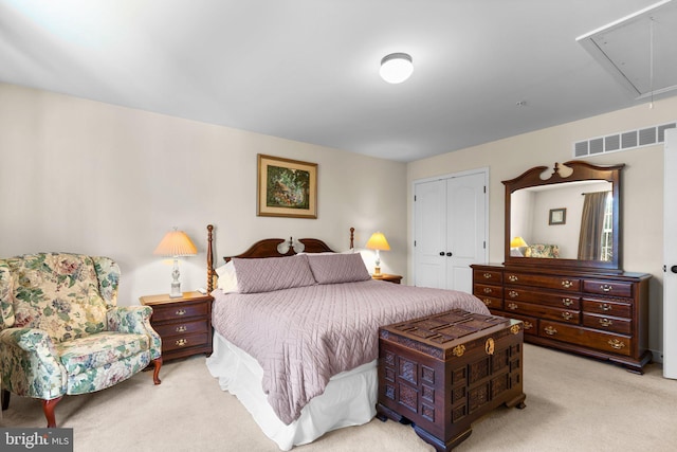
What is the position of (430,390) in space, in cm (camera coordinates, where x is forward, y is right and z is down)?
(186, 52, 93)

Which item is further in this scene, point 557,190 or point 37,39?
point 557,190

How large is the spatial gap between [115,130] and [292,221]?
212 centimetres

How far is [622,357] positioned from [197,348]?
3.95 m

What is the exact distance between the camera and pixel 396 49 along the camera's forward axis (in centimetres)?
225

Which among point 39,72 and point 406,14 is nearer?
point 406,14

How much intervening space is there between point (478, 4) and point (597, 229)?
2844mm

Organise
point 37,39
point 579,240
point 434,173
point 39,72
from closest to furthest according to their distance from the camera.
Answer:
point 37,39 → point 39,72 → point 579,240 → point 434,173

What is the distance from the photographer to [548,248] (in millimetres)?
3803

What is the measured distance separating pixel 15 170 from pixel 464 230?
503 cm

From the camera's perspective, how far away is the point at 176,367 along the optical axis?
9.91ft

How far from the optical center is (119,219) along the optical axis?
3182 millimetres

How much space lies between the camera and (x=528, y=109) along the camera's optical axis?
3326 millimetres

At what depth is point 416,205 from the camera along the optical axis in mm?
5500

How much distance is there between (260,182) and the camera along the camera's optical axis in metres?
4.05

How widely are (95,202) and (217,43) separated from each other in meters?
1.98

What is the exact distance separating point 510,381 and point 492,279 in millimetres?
1948

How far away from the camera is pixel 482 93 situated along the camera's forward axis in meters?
2.94

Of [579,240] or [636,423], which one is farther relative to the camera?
[579,240]

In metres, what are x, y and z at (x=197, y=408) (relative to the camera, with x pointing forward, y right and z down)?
(2.31, -0.99, 1.28)

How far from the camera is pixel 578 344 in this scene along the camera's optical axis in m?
3.24

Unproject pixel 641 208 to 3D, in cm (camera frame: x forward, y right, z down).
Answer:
(323, 298, -18)

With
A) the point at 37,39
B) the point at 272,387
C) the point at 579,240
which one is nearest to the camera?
the point at 272,387
